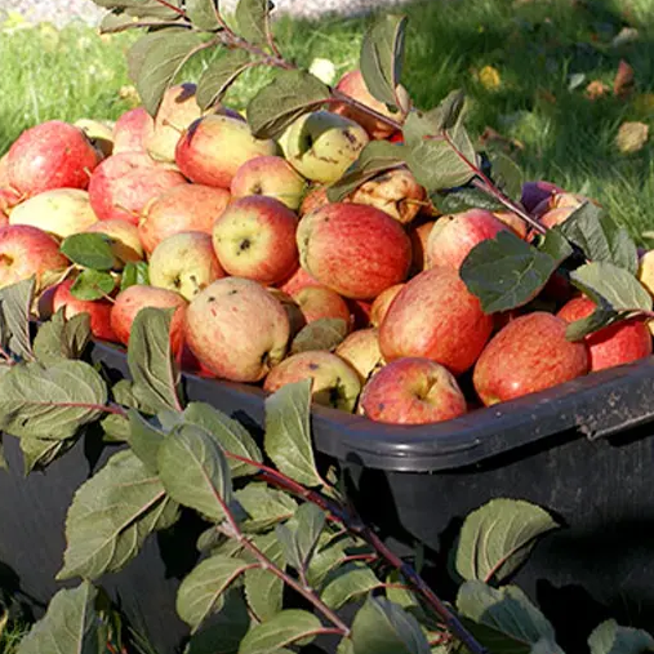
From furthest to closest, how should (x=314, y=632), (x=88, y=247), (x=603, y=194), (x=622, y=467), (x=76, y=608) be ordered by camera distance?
(x=603, y=194), (x=88, y=247), (x=622, y=467), (x=314, y=632), (x=76, y=608)

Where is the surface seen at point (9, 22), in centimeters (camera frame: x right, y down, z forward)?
(-129, -123, 516)

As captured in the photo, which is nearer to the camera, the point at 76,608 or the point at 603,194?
the point at 76,608

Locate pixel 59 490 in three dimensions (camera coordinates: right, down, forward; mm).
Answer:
(-405, 249, 1950)

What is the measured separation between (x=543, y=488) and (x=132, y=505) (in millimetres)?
503

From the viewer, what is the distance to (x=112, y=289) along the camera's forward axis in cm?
201

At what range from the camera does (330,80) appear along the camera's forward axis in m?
4.10

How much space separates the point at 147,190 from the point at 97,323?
0.94ft

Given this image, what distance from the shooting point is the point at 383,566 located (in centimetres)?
159

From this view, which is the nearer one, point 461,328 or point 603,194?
point 461,328

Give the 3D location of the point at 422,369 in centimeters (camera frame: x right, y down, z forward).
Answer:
(12, 5, 163)

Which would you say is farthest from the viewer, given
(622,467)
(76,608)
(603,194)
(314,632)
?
(603,194)

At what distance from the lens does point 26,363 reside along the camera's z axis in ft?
5.68

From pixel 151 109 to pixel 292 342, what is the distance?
388 millimetres

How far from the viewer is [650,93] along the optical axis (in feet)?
13.7

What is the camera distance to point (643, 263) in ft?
6.11

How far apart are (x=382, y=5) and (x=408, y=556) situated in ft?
12.9

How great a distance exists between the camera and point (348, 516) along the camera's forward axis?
1487 millimetres

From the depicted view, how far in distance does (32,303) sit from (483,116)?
8.08 feet

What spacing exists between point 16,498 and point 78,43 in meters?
3.03

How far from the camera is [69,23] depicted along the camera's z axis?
5092 millimetres

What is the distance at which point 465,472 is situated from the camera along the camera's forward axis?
5.00 ft

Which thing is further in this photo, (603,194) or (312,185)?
(603,194)
